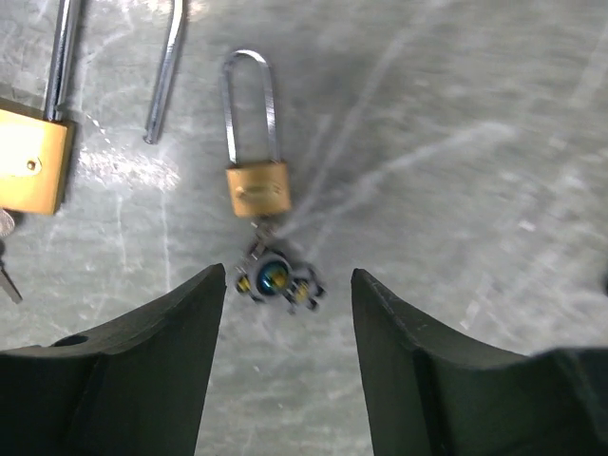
<question>So how long's the padlock @ (258,185)? In m, please. Roughly is fine. Return JSON.</question>
<answer>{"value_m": 0.08}</answer>
<question>How far is the padlock @ (258,185) from me, looking through this camera? In m, please. Roughly is fine. Return JSON.</question>
<answer>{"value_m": 0.19}</answer>
